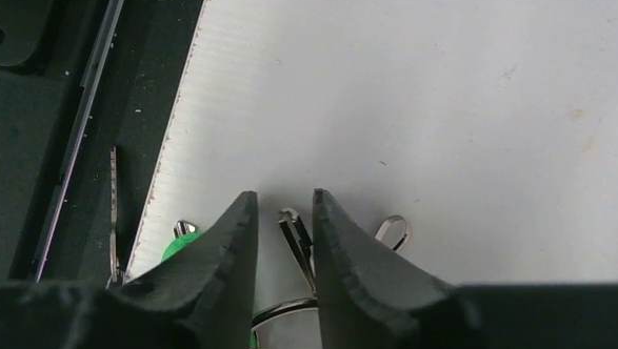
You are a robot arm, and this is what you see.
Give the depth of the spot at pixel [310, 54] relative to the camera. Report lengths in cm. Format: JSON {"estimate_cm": 15.8}
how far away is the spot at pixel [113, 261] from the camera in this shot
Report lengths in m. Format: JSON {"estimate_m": 0.154}
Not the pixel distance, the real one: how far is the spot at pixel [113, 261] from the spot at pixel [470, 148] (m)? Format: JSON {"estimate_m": 0.129}
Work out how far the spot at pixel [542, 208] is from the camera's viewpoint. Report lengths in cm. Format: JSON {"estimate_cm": 16.1}
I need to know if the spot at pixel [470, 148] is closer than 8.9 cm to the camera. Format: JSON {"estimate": false}
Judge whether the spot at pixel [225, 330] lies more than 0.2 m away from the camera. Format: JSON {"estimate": false}
